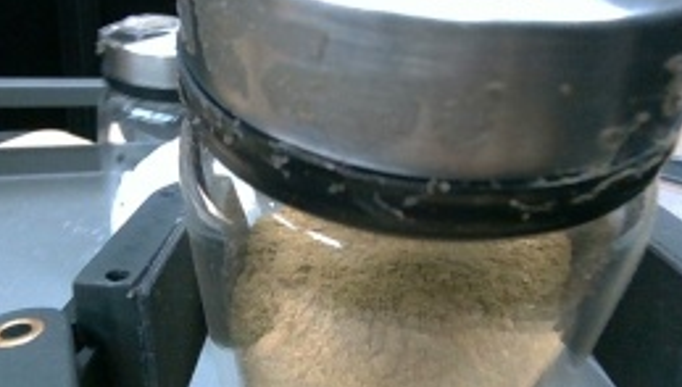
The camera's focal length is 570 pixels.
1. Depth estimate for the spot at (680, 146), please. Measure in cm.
About 132.4 cm.
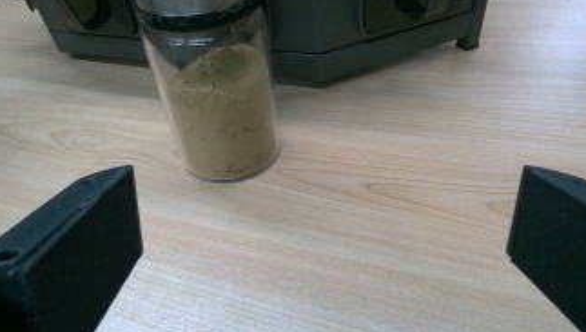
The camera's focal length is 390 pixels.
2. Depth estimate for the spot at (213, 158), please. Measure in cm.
About 15.1 cm.
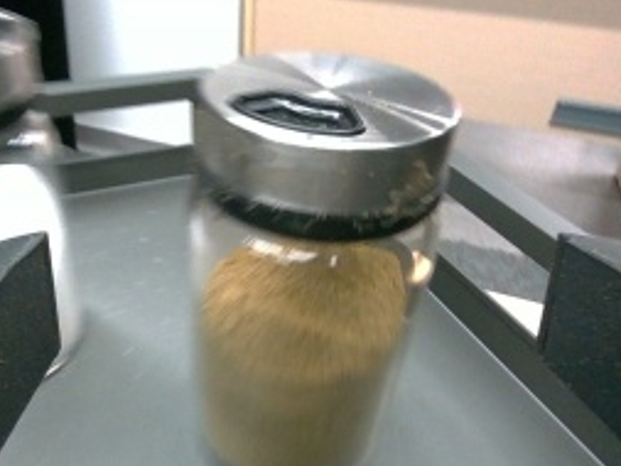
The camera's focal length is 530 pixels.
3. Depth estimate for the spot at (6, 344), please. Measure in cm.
About 7.4 cm.
